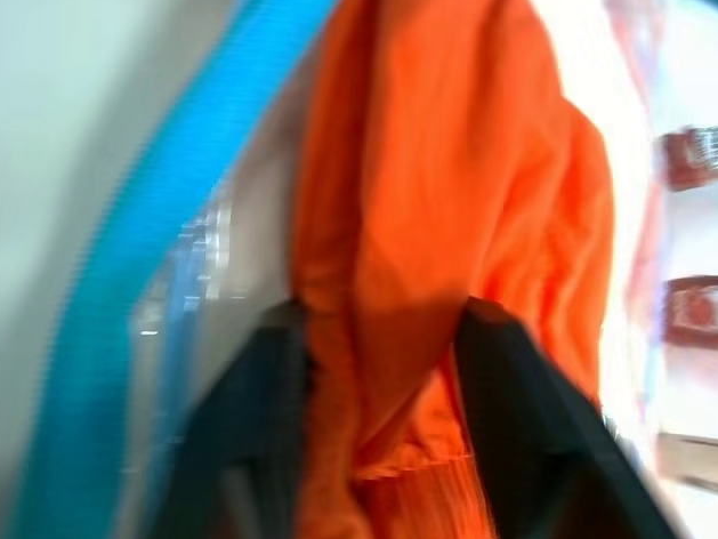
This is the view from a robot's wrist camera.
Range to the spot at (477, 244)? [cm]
9.0

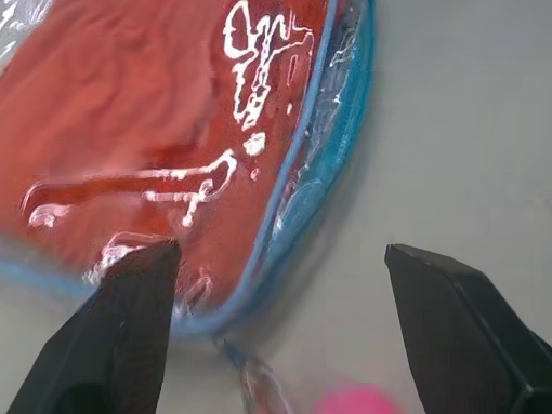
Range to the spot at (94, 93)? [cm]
22.1

